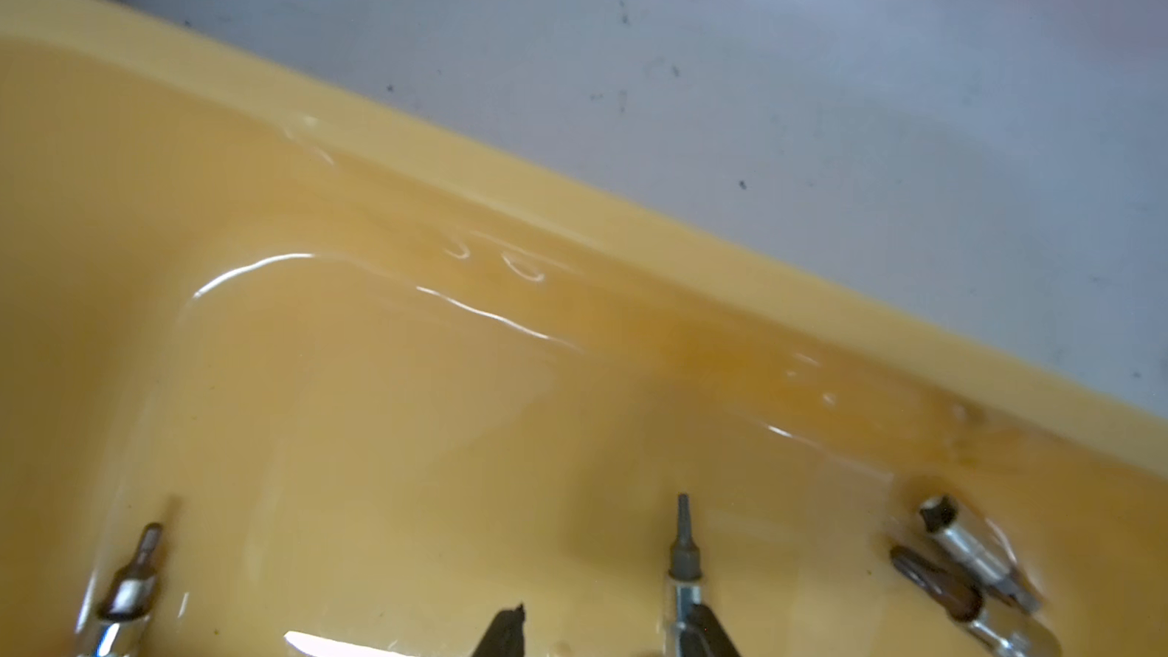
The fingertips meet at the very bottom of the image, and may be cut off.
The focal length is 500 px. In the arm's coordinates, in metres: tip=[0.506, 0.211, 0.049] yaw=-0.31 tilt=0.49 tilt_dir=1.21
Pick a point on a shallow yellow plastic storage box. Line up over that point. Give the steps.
Shallow yellow plastic storage box: at (262, 317)
Going straight down, the gripper lands at: (598, 589)
Offset right in the picture ≈ -0.076 m
Offset up in the picture ≈ 0.057 m
Picture right, in the arm's axes = (cos(yaw), sin(yaw)) = (cos(-0.31), sin(-0.31)) = (0.952, -0.305)
Picture up, in the arm's axes = (-sin(yaw), cos(yaw)) = (0.305, 0.952)
Move = offset right * picture right + offset up * picture up = -0.076 * (0.952, -0.305) + 0.057 * (0.305, 0.952) = (-0.055, 0.077) m
Target = tip + move = (0.506, 0.211) + (-0.055, 0.077) = (0.451, 0.288) m
Distance to move = sqrt((-0.055)^2 + 0.077^2) = 0.095 m
Lined up already (within 0.02 m)? 0.095 >= 0.02, so no
